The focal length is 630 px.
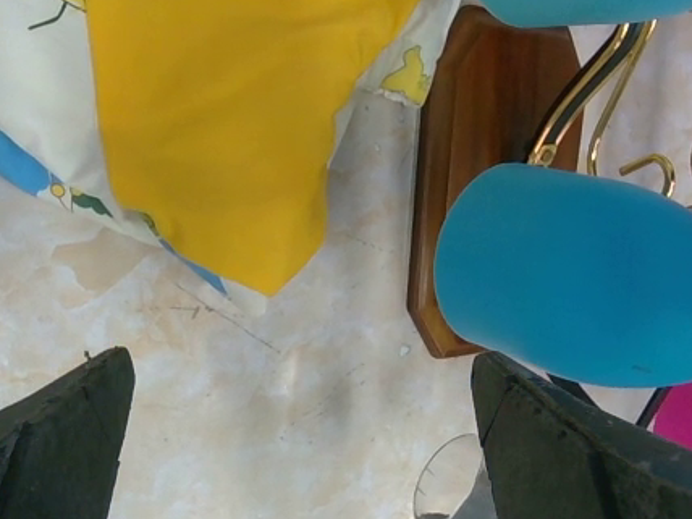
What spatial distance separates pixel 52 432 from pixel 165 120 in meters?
0.182

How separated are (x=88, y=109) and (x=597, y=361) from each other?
21.0 cm

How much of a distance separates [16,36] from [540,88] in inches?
12.04

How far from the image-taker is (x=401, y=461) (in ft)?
1.385

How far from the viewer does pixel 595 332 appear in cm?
21.0

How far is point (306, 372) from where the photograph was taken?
0.364 meters

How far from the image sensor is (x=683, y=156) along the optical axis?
0.548 metres

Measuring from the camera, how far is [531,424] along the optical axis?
11.3 centimetres

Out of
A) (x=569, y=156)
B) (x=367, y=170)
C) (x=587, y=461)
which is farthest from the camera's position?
(x=569, y=156)

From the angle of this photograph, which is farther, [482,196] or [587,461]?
[482,196]

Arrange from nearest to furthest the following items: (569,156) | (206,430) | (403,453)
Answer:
(206,430) → (403,453) → (569,156)

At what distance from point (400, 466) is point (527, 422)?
32.6cm

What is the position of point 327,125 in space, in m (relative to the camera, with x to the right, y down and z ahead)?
(-0.009, -0.060, 0.285)

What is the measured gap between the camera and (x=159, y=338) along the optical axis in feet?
1.015

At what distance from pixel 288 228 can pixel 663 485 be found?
0.218m

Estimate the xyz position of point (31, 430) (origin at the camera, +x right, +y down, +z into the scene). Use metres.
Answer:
(-0.048, 0.026, 0.093)

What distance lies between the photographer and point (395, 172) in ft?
1.236

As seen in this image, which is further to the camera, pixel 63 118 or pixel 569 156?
pixel 569 156

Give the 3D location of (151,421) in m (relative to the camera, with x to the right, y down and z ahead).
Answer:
(-0.100, 0.083, 0.314)

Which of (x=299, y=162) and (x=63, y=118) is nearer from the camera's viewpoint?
(x=63, y=118)

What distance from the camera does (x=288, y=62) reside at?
0.903 ft

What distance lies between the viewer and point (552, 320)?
0.220m

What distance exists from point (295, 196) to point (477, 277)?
88 mm
